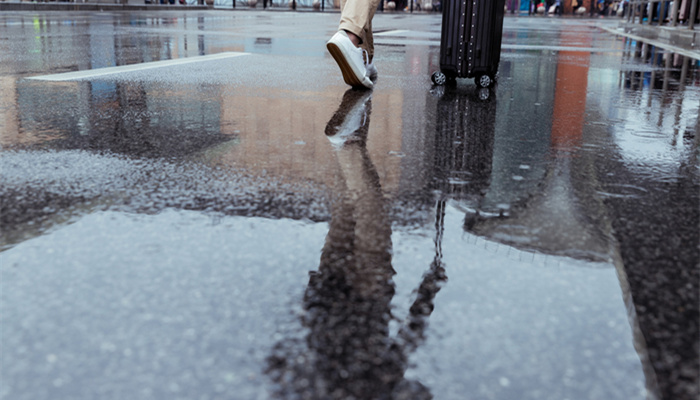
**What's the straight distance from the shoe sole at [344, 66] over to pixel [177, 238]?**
~1.84 m.

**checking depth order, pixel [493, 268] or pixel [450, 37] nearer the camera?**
Pixel [493, 268].

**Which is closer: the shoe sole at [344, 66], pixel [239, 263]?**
Pixel [239, 263].

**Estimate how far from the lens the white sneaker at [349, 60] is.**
~4.07 m.

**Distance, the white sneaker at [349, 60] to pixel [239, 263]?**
~1.86 m.

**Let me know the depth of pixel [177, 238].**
~2.44 m.

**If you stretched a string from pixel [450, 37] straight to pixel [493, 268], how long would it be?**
~2.13 m.

